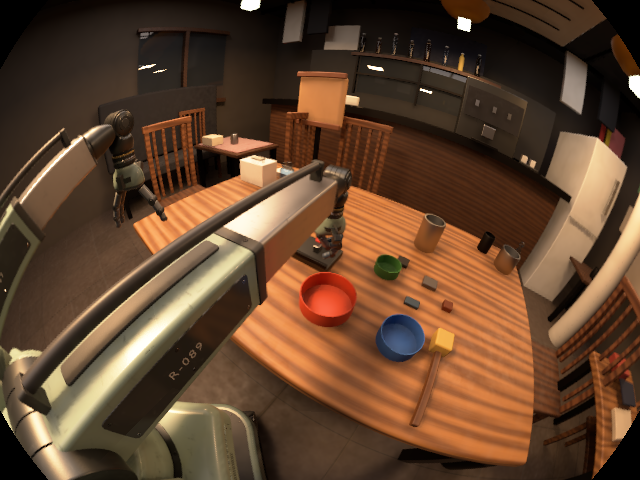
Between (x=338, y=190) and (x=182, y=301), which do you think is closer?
(x=182, y=301)

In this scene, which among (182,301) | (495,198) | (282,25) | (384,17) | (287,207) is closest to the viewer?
(182,301)

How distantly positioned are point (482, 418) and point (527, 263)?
270.7cm

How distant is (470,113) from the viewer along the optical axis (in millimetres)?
1460

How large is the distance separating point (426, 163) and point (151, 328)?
244.2 centimetres

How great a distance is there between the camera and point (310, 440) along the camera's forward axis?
29.99 inches

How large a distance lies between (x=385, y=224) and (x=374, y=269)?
1.103 ft

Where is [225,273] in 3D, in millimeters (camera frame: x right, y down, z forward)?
(-81, 29, 174)

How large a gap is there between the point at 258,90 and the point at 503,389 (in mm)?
5054

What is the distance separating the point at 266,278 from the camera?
261 mm

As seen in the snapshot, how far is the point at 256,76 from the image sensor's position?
11.003 feet

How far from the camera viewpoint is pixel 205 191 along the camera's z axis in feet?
3.49

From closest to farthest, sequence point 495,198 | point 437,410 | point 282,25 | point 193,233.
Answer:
point 193,233 → point 437,410 → point 495,198 → point 282,25

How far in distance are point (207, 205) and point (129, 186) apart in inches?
23.82

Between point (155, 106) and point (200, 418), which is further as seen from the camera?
point (155, 106)

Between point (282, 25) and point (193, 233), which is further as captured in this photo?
point (282, 25)

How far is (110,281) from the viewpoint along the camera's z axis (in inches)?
50.11

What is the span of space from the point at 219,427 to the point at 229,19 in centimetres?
467.4

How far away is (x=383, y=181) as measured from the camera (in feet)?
7.87

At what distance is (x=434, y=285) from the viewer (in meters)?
0.66

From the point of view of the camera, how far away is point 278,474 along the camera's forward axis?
58.7cm

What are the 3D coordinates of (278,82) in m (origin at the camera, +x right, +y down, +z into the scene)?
(-0.882, -3.348, 3.750)

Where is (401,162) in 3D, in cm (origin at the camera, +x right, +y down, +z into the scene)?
(89.1, -84.7, 217.4)
